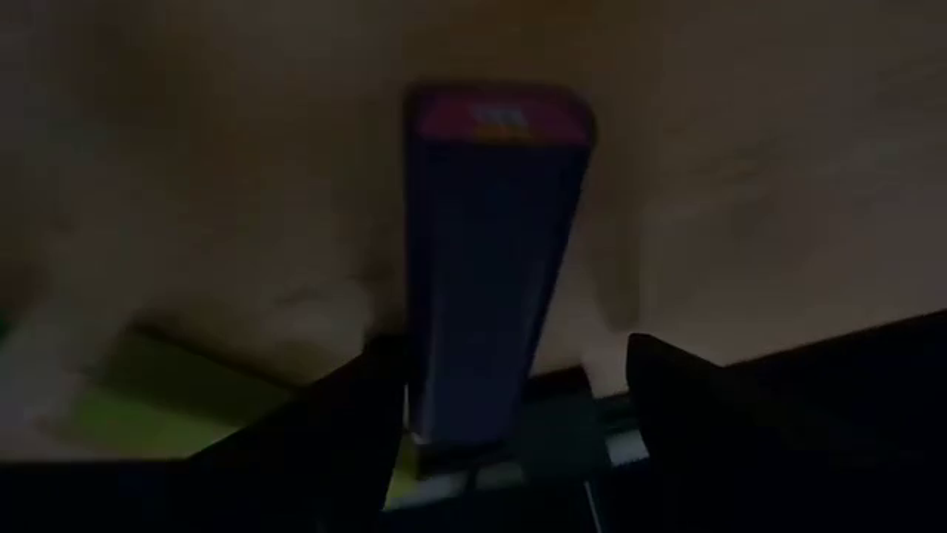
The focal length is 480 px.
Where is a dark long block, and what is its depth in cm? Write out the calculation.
Pixel: (489, 253)
Edge pixels: (406, 267), (560, 267)
Size in pixels = 560 − 406 = 154 px
Physical size ≈ 2.5 cm
Depth = focal length × physical size / size in pixels = 480 × 2.5 / 154 = 7.8 cm
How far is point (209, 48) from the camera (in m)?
0.059
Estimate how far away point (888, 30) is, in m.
0.063
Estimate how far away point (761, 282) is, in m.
0.098
